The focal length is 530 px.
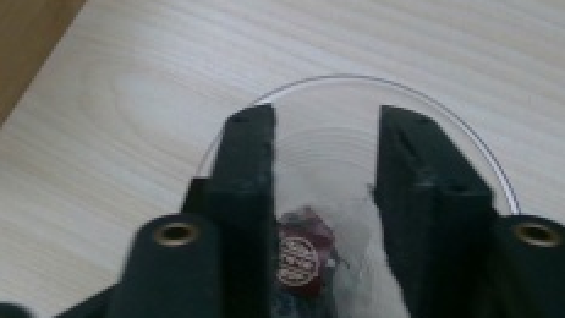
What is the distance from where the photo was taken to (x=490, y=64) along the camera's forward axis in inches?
9.28

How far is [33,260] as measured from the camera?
19.4cm

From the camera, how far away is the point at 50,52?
221mm

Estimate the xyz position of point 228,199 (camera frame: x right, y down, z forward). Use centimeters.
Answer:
(-0.8, 0.6, 7.7)

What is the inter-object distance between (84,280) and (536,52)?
0.702 feet

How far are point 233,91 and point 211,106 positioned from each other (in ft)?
0.037

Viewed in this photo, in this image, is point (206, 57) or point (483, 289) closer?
point (483, 289)

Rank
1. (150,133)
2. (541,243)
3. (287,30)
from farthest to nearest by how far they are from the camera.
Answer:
(287,30), (150,133), (541,243)

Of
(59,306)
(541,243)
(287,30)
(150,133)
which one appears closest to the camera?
(541,243)

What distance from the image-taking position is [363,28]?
0.238 m

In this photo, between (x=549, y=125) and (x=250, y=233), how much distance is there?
0.192 m

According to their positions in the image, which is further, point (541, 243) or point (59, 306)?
point (59, 306)

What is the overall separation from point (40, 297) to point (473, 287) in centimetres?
16.0

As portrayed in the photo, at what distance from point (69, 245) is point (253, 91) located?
0.093 m

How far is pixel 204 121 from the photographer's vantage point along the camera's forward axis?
0.217 metres

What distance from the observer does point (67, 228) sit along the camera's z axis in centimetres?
19.8

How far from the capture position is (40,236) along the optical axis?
0.645 ft

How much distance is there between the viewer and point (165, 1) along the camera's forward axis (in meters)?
0.235

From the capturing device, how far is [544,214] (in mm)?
214

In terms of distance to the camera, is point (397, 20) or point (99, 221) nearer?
point (99, 221)

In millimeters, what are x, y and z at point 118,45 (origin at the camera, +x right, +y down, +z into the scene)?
(-71, -49, 226)

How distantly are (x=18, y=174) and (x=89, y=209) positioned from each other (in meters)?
0.031

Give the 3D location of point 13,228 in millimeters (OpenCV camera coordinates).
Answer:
(-99, 25, 197)
